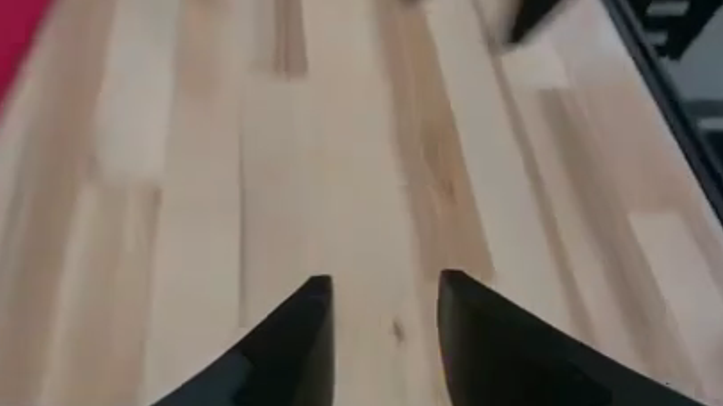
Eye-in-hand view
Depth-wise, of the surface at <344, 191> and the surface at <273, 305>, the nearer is the surface at <273, 305>.
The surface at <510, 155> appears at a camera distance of 35.9 cm.
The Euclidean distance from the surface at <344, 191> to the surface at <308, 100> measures 7.3 cm.
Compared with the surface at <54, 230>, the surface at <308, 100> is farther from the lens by 7.0 cm.
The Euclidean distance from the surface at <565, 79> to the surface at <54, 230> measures 33.6 cm.
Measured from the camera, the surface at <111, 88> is 35.7 cm away.
